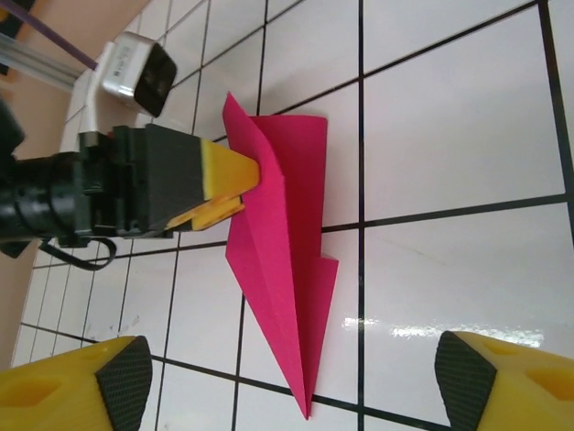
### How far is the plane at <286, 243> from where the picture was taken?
The distance between the camera and the plane at <286, 243> comes out to 214 mm.

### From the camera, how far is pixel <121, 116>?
From where the picture was taken, pixel <121, 116> is about 243 mm away.

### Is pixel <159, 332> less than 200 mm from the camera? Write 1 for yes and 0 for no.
0

